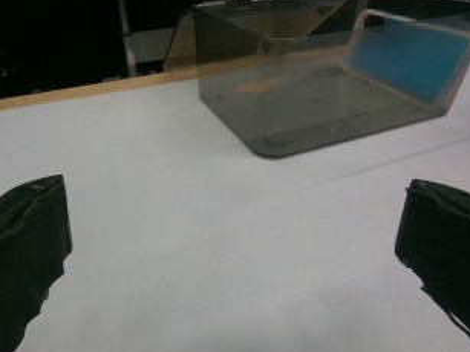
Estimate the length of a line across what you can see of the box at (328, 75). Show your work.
Actual size ≈ 25.3 cm
Endpoints: (198, 75), (464, 75)
Apparent size = 464 - 198 = 266 px
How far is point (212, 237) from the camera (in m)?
0.213
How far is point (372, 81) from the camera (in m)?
0.268
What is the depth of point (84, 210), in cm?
23.9
